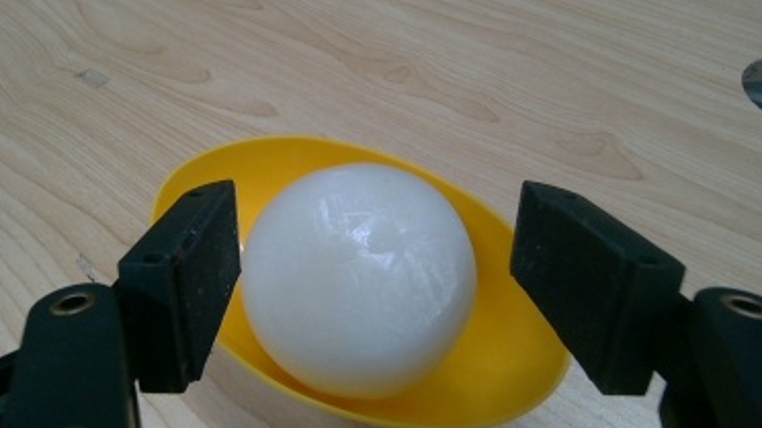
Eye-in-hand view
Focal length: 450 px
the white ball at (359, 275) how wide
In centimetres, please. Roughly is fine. 6 centimetres
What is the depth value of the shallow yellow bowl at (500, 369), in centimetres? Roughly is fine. 12 centimetres
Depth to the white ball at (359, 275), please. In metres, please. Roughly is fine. 0.11 metres
